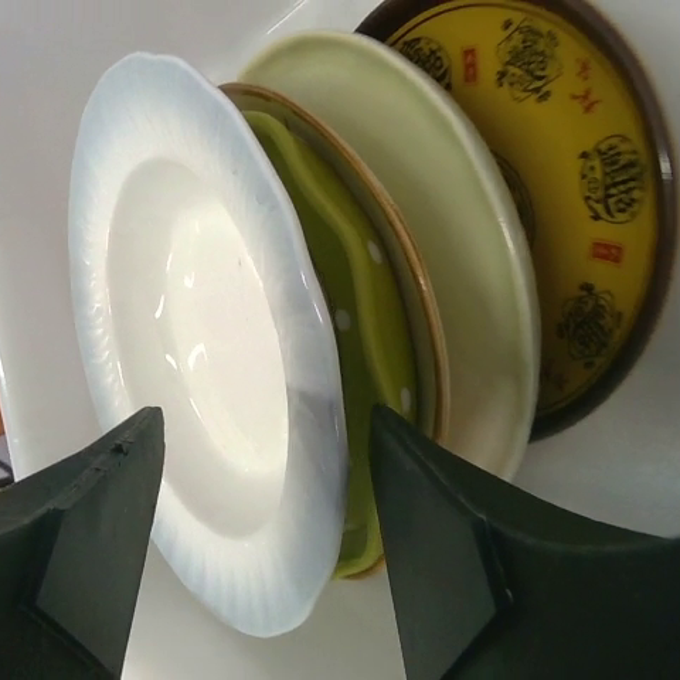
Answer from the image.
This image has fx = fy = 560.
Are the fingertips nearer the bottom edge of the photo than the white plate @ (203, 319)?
Yes
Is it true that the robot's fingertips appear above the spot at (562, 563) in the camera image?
Yes
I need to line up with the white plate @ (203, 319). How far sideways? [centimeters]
Left: 2.8 centimeters
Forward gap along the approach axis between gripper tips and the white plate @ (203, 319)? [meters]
0.081 meters
